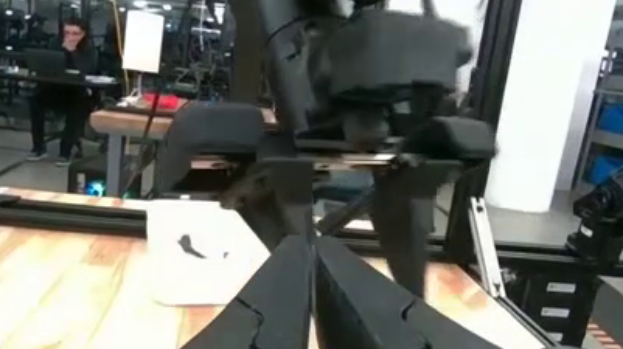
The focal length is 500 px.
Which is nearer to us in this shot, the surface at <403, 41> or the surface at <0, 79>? the surface at <403, 41>
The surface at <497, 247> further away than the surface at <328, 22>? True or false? true
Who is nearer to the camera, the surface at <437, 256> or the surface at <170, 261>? the surface at <170, 261>
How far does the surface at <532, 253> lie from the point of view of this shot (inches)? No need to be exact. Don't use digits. thirty-three inches
